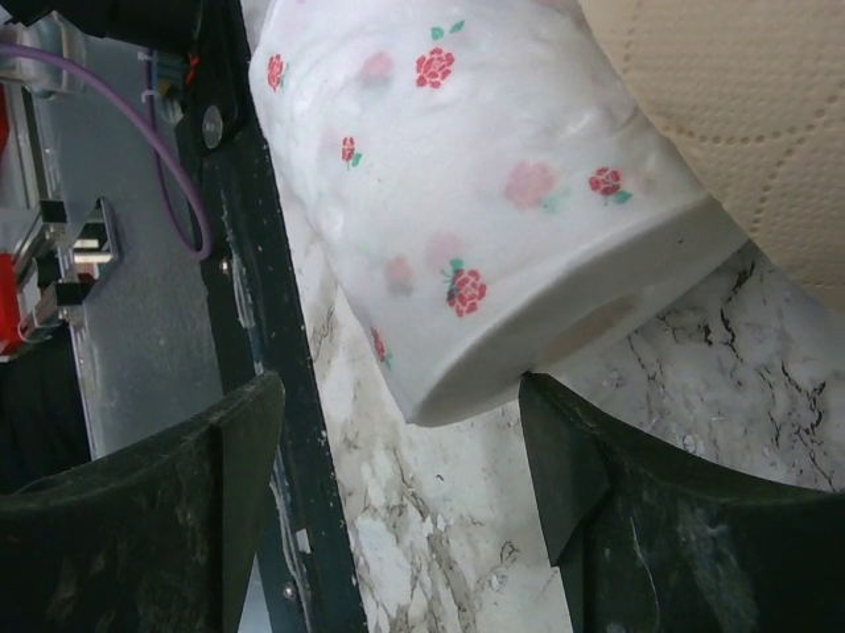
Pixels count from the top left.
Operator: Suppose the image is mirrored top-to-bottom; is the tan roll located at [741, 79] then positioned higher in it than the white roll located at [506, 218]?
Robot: no
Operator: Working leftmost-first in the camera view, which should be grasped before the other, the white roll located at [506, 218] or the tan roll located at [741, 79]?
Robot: the white roll
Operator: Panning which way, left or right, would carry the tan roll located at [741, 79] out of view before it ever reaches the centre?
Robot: left
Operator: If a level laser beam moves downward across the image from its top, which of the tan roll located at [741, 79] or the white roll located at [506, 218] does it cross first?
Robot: the tan roll
